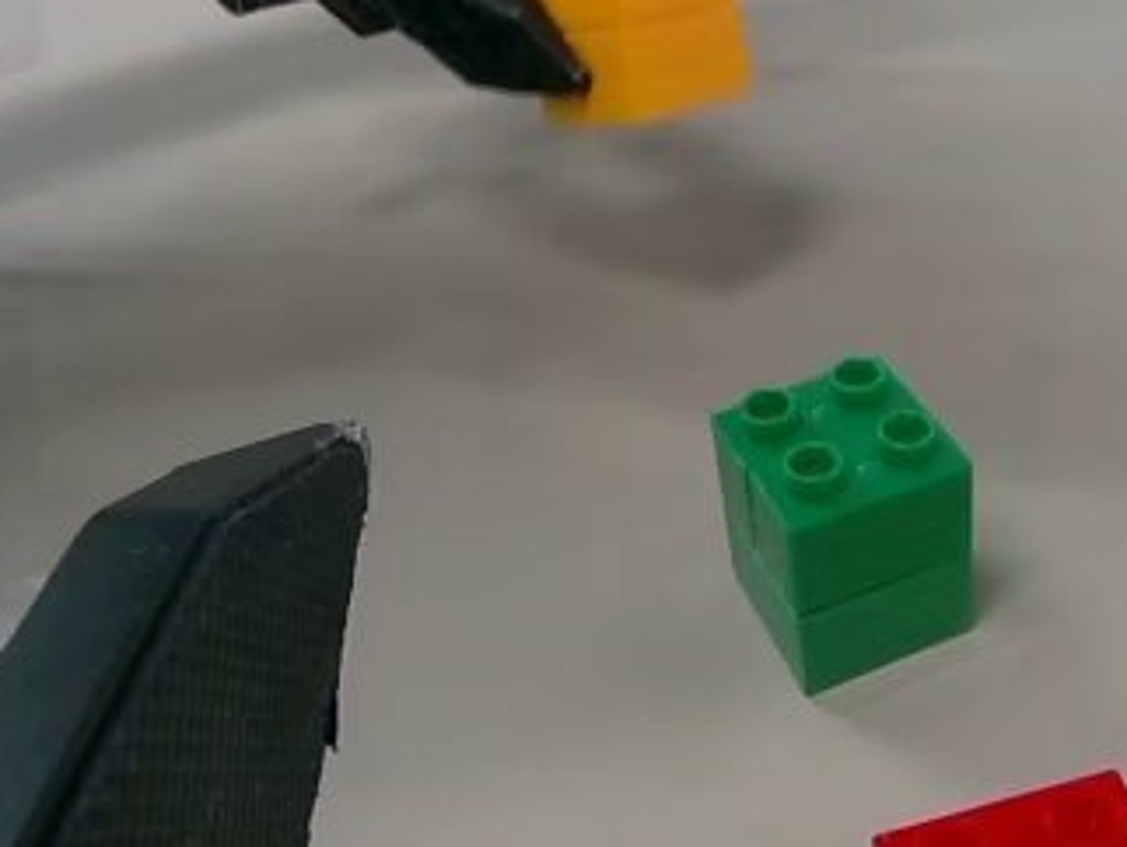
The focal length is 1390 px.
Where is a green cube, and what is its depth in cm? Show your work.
Position in the image: (845, 481)
Edges: (729, 516), (961, 448)
Span in pixels = √((961 - 729)² + (516 - 448)²) = 242 px
Real span ≈ 3.8 cm
Distance = focal length × real span / span in pixels = 1390 × 3.8 / 242 = 21.8 cm
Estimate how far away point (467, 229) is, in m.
0.343
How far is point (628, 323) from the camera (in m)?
0.302
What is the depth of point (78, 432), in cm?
29.6
